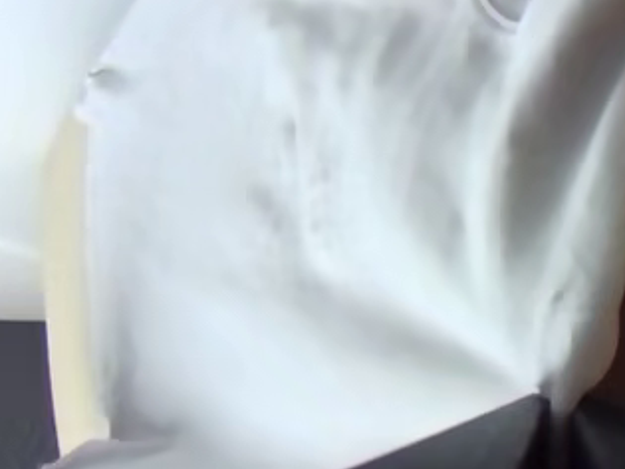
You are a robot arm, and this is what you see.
Tell me the distance between the camera and the shirt located at column 288, row 239.
14.0 inches
Tell me the distance between the camera and the surface at column 340, row 92.
12.7 inches
Tell me the distance between the camera and the surface at column 88, row 380.
27.2 inches
Tell me the distance between the camera and the surface at column 197, row 118.
18.8 inches
Tell me the distance between the camera and the surface at column 12, row 332.
69.9 inches
